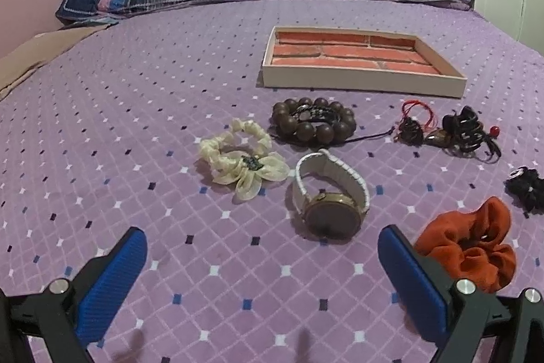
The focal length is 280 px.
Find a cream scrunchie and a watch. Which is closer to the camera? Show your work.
Cream scrunchie: pixel (241, 167), depth ≈ 24.6 cm
Watch: pixel (334, 216), depth ≈ 19.6 cm
Depths: 19.6 < 24.6
Closer to the camera: watch
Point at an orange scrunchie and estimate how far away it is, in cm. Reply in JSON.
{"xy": [484, 258], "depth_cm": 12.2}
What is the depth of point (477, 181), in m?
0.23
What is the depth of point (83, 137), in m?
0.34
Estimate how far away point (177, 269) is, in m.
0.19
